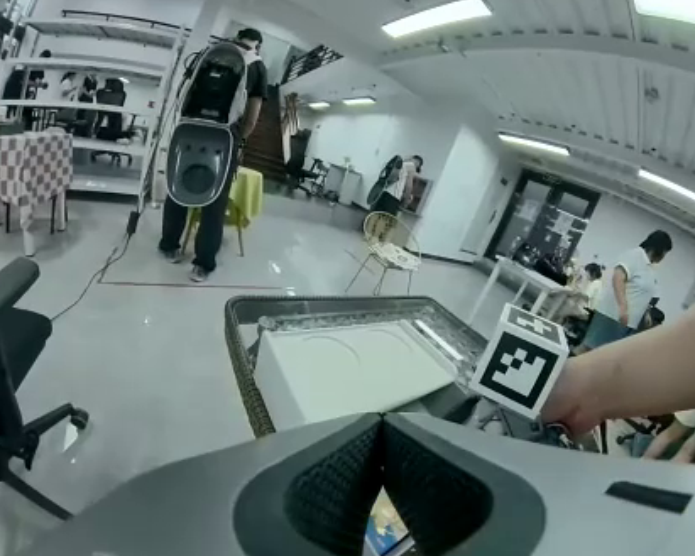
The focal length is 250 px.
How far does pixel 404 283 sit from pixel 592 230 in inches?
158.48

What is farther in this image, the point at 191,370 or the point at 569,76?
the point at 569,76

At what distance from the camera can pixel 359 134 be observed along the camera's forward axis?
526.0 cm

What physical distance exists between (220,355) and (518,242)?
253.0 centimetres

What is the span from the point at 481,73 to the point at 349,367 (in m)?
3.95

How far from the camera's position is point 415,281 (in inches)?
123.49

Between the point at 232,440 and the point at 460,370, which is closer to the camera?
the point at 460,370

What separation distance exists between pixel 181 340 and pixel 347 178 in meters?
4.79

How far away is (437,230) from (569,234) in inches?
109.78

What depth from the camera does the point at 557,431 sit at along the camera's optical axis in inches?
6.42

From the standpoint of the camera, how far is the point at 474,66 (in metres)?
2.44

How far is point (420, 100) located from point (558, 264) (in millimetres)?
3705

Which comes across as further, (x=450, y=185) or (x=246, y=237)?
(x=450, y=185)

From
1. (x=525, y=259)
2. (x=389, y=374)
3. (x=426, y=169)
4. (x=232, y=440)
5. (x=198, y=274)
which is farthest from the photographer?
(x=426, y=169)

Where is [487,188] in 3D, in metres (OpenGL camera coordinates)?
(2.758, 1.838, -4.470)

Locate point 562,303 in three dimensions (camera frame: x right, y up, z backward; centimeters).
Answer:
(278.1, -31.9, -261.3)

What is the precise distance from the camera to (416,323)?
0.63 meters

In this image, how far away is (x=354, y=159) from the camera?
5379 millimetres

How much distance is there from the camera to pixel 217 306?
1518 mm

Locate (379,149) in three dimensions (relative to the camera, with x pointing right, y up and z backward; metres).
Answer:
(0.597, 2.611, -4.828)

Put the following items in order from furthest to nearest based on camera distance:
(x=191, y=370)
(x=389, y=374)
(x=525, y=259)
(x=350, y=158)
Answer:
(x=350, y=158)
(x=525, y=259)
(x=191, y=370)
(x=389, y=374)

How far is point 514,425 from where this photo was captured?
0.565 ft

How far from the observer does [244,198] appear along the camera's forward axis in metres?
1.82
